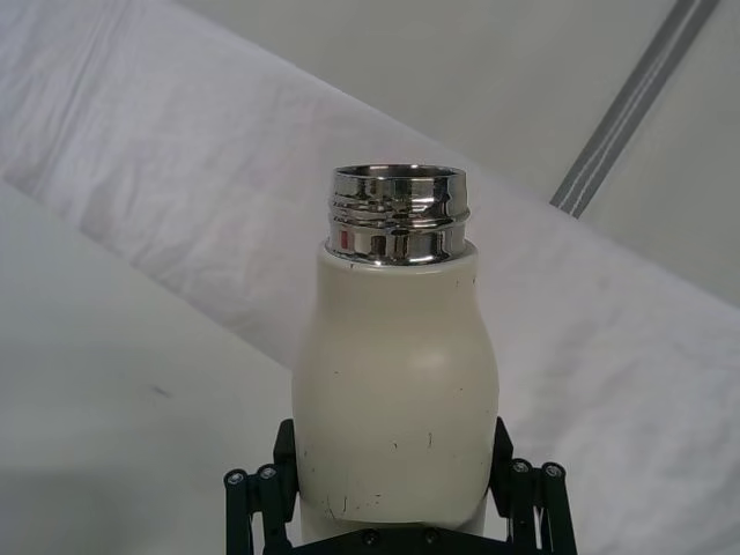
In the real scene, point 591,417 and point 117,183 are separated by 67.3 centimetres, point to point.
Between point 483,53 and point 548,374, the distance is 52.5 centimetres.
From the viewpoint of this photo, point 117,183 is 61.8 centimetres away.
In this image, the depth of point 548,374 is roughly 52.0 centimetres.
